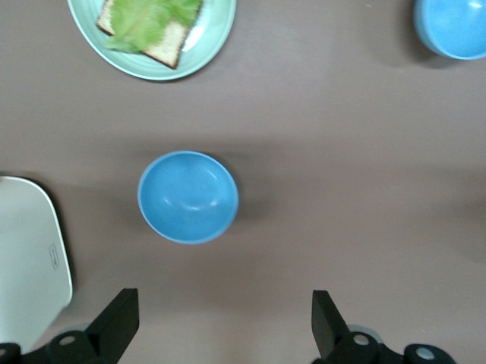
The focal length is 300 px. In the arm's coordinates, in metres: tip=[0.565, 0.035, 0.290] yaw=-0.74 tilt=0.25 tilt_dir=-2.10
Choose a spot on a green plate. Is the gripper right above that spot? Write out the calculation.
Green plate: pixel (216, 31)
Where the gripper would land: (227, 171)
Offset right in the image: about -0.008 m
Offset up in the image: about 0.179 m
Image right, in the arm's axes = (cos(yaw), sin(yaw)) = (cos(-0.74), sin(-0.74)) = (0.738, -0.674)
Image up, in the arm's axes = (-sin(yaw), cos(yaw)) = (0.674, 0.738)
Move = offset right * image right + offset up * image up = -0.008 * (0.738, -0.674) + 0.179 * (0.674, 0.738) = (0.115, 0.137) m
New position = tip + move = (0.565, 0.035) + (0.115, 0.137) = (0.680, 0.172) m
Distance to move = sqrt(0.115^2 + 0.137^2) = 0.179 m
Lined up (within 0.02 m)? 0.179 >= 0.02, so no
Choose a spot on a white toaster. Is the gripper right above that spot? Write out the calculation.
White toaster: pixel (31, 258)
Where the gripper would land: (227, 171)
Offset right in the image: about -0.258 m
Offset up in the image: about -0.097 m
Image right, in the arm's axes = (cos(yaw), sin(yaw)) = (cos(-0.74), sin(-0.74)) = (0.738, -0.674)
Image up, in the arm's axes = (-sin(yaw), cos(yaw)) = (0.674, 0.738)
Move = offset right * image right + offset up * image up = -0.258 * (0.738, -0.674) + (-0.097) * (0.674, 0.738) = (-0.256, 0.102) m
New position = tip + move = (0.565, 0.035) + (-0.256, 0.102) = (0.309, 0.137) m
Distance to move = sqrt((-0.256)^2 + 0.102^2) = 0.276 m
Lined up (within 0.02 m)? 0.276 >= 0.02, so no
